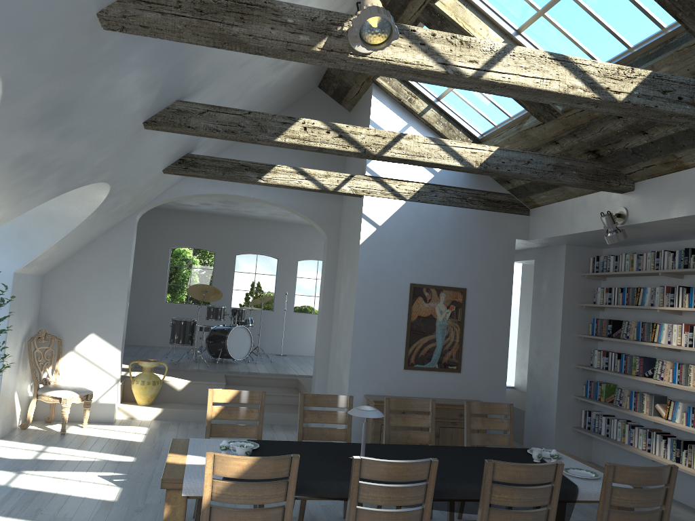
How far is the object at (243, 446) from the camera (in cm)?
413.8
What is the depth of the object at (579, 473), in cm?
415.2
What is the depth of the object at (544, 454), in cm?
465.0
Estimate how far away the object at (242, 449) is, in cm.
387.4
